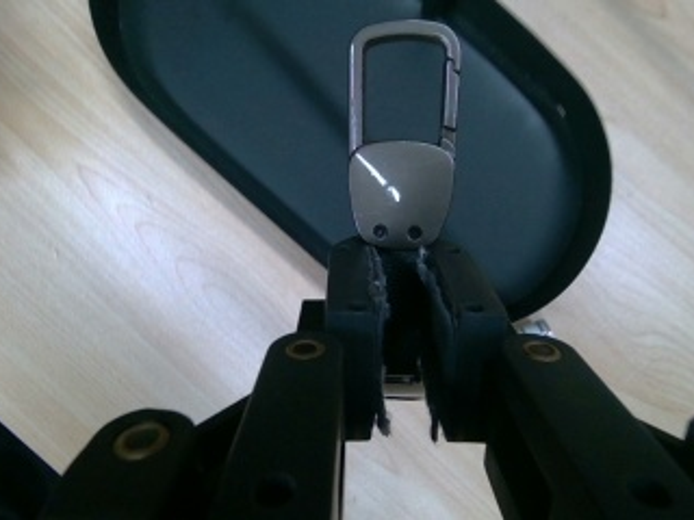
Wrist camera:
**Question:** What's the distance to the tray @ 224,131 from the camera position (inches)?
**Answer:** 10.4 inches from the camera.

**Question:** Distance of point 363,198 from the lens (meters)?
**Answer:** Somewhere near 0.098 meters.

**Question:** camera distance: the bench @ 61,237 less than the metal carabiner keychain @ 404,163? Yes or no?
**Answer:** No.

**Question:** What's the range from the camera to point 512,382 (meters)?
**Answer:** 0.068 meters or so.

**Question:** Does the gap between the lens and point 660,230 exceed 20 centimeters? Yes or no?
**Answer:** Yes.

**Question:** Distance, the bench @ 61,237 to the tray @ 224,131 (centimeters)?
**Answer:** About 11.0 centimeters apart.

